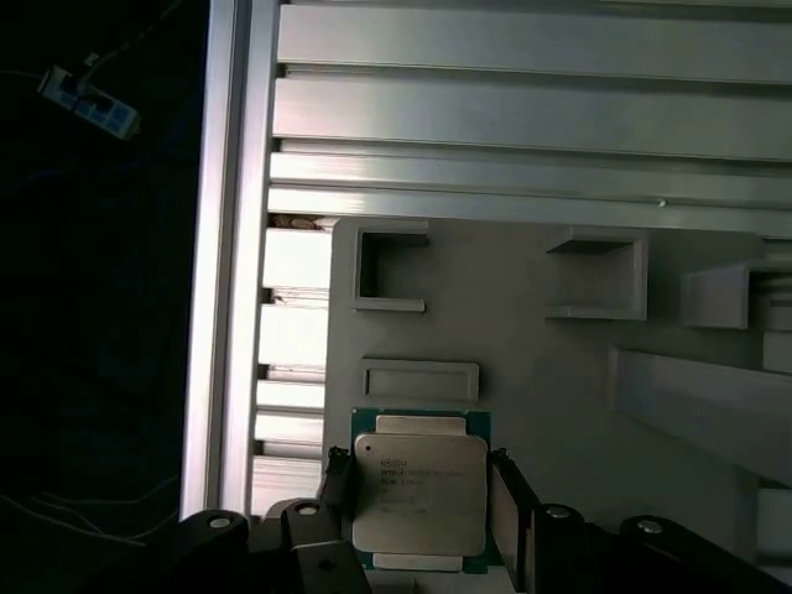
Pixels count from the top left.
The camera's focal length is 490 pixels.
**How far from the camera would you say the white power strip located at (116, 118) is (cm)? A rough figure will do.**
Roughly 111 centimeters.

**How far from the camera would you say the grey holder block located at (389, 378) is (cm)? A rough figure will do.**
Roughly 24 centimeters.

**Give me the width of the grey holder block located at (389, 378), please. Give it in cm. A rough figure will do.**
Roughly 2 centimeters.

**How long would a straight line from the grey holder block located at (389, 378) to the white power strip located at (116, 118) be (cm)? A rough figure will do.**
Roughly 117 centimeters.

